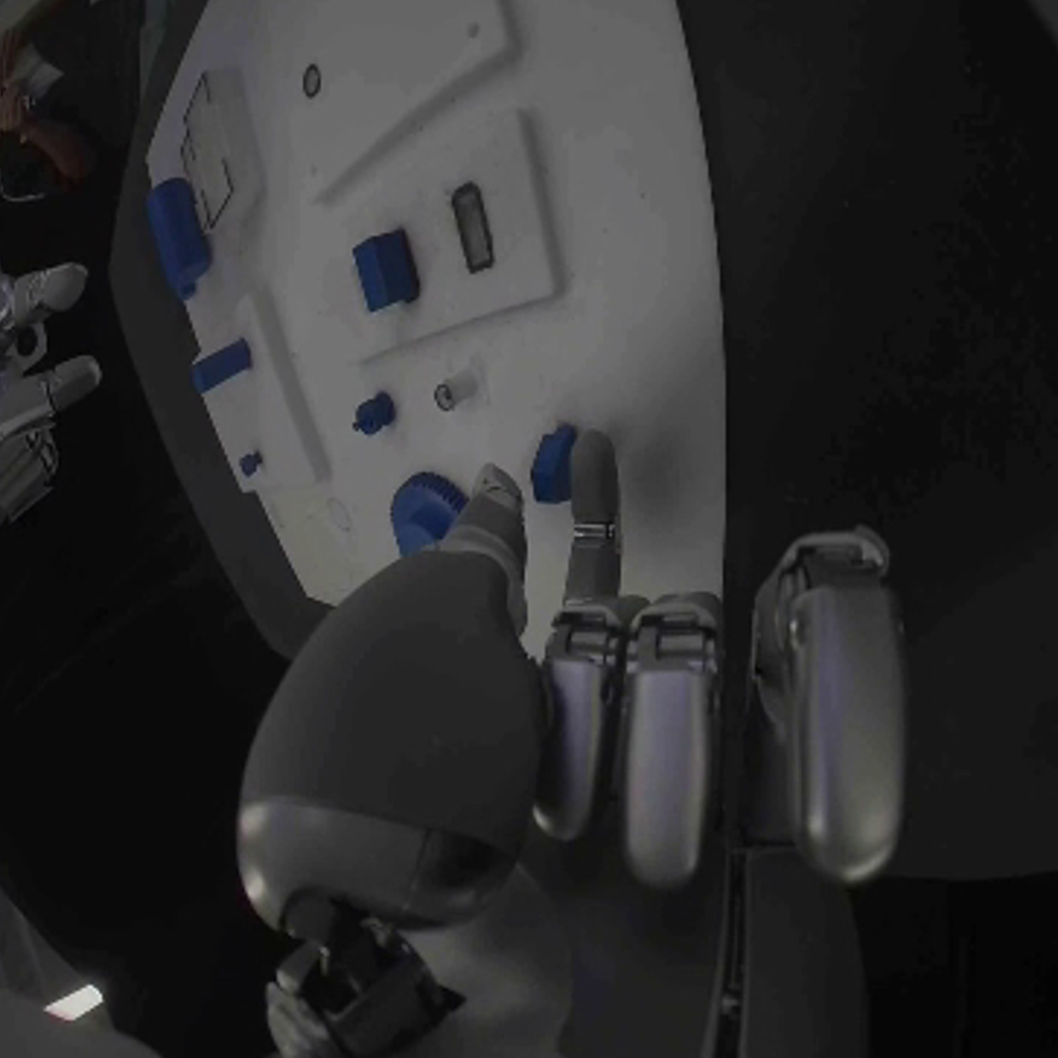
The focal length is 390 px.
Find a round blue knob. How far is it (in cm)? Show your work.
Position in the image: (426, 505)
Endpoints: (397, 536), (451, 483)
Apparent span = √((451 − 397)² + (536 − 483)²) = 76 px
Actual span ≈ 3.8 cm
Distance = focal length × actual span ÷ apparent span = 390 × 3.8 ÷ 76 = 19.5 cm
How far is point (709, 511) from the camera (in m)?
0.139
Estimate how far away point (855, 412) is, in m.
0.100
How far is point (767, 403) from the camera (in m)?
0.115
